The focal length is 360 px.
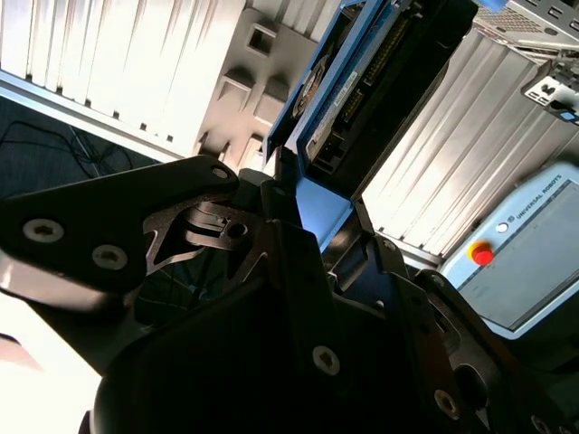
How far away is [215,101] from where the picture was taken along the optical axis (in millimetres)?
482

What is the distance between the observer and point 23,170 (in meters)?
1.426

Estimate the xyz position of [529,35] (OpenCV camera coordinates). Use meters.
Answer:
(0.240, -0.178, 0.351)

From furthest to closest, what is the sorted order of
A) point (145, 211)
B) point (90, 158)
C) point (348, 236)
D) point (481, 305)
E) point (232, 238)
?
point (90, 158) > point (481, 305) > point (348, 236) > point (232, 238) > point (145, 211)

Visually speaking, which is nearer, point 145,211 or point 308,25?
point 145,211

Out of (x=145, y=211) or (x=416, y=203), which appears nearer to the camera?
(x=145, y=211)

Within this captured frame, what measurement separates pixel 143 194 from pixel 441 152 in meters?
0.514

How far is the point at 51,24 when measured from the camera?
0.447 metres

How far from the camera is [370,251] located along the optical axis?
122 mm

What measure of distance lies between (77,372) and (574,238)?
2.275 feet

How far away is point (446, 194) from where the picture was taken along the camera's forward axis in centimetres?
55.6

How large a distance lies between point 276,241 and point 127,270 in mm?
36

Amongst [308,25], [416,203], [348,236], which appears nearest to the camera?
[348,236]

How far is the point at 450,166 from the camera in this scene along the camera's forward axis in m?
0.533

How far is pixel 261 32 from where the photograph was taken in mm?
421

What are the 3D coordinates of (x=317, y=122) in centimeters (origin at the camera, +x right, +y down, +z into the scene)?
(1.3, -3.9, 15.1)

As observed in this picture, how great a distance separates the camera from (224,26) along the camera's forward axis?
0.446 meters

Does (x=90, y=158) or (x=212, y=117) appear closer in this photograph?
(x=212, y=117)

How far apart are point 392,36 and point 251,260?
94 mm

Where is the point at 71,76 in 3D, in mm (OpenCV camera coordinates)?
(-292, -187, 477)

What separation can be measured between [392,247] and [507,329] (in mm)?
675

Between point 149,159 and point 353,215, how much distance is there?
1.411m

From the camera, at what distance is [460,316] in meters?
0.111
